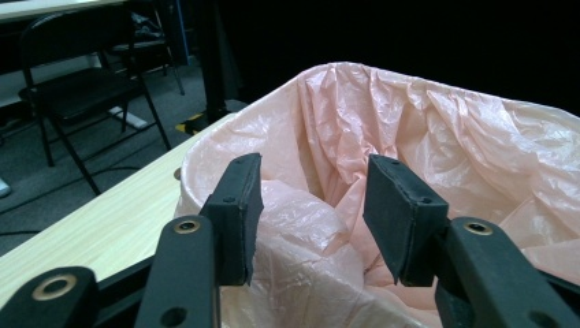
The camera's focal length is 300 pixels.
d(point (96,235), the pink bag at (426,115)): 49.3cm
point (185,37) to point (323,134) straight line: 250.9cm
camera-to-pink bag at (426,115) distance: 20.3cm
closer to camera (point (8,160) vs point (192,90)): Point (8,160)
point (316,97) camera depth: 21.4cm
